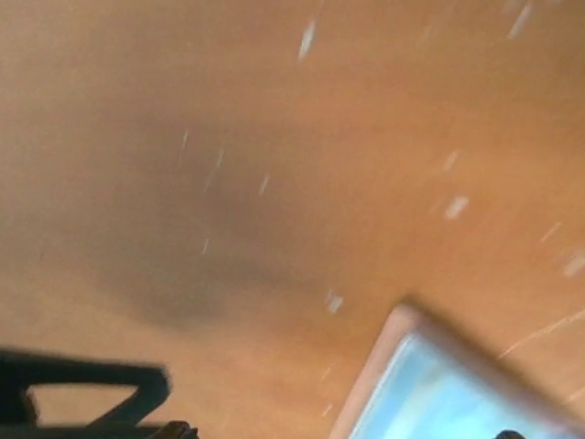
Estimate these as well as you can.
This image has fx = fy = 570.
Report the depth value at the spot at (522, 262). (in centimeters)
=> 20.2 cm
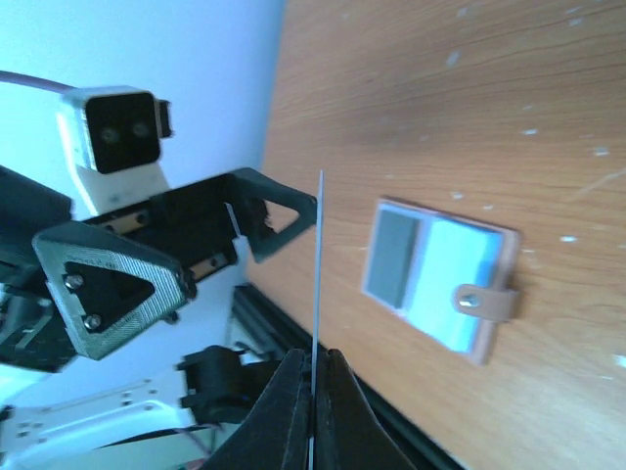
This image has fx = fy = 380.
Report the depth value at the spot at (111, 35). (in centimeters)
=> 63.0 cm
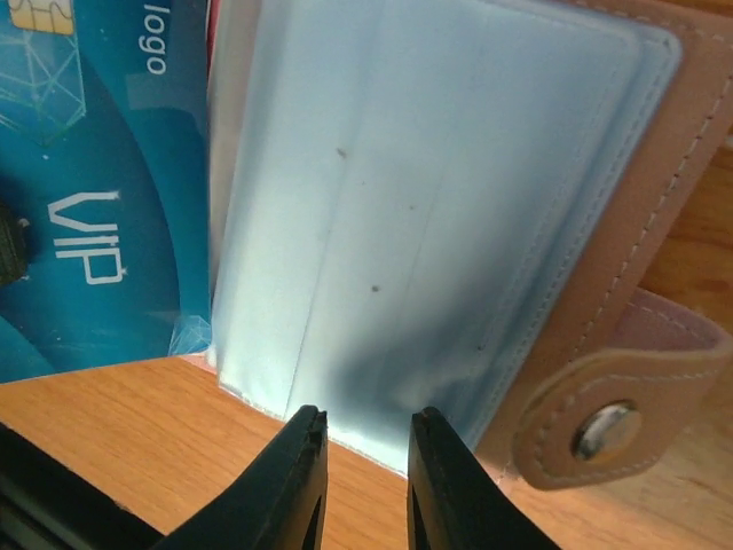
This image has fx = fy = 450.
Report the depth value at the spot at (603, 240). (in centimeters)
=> 7.7 cm
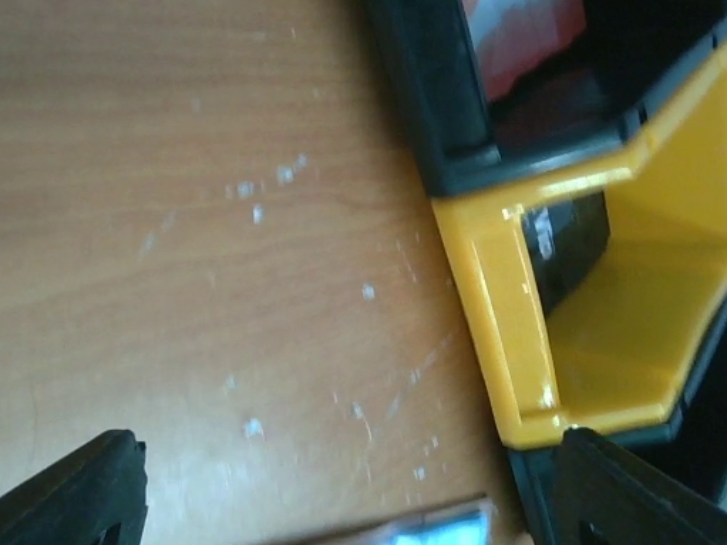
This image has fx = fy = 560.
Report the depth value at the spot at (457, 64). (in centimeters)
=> 17.9 cm
